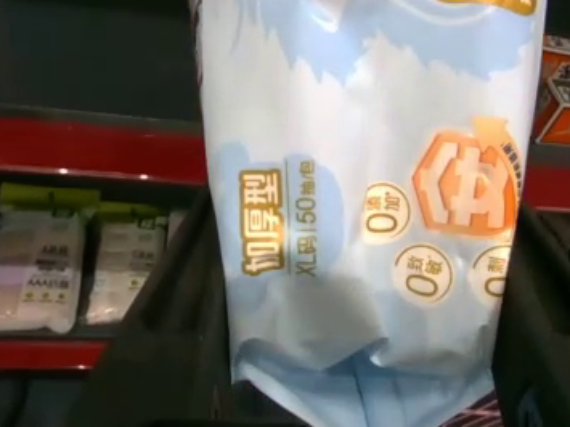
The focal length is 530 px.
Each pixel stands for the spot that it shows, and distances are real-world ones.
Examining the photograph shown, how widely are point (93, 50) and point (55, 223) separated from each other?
0.410 m

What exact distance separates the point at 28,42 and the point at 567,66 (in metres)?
0.476

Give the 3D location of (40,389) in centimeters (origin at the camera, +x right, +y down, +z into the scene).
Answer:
(-45.5, 32.8, 101.3)

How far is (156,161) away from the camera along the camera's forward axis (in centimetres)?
39.5

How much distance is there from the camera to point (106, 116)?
38.6cm

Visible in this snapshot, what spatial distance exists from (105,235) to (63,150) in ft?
1.398

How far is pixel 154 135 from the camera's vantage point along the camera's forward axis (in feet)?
1.267

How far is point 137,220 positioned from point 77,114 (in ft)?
1.467

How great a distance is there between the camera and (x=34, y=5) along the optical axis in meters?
0.449

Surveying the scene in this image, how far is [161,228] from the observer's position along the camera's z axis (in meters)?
0.803

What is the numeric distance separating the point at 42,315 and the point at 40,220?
14.7cm

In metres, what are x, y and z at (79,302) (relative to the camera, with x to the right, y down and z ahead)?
(-0.281, 0.122, 0.737)

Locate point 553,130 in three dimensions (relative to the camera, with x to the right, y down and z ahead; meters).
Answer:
(0.229, -0.070, 0.438)

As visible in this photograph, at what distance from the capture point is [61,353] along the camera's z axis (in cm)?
70.8

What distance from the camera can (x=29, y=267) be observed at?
2.381ft

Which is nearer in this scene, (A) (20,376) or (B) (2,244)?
(B) (2,244)

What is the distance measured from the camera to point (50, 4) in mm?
454

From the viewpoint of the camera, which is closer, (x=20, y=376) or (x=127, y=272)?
(x=127, y=272)

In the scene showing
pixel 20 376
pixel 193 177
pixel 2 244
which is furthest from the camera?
pixel 20 376

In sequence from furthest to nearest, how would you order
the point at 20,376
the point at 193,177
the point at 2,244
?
1. the point at 20,376
2. the point at 2,244
3. the point at 193,177

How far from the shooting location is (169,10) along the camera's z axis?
477mm

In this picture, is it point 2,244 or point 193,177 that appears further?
point 2,244

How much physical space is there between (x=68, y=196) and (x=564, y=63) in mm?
692
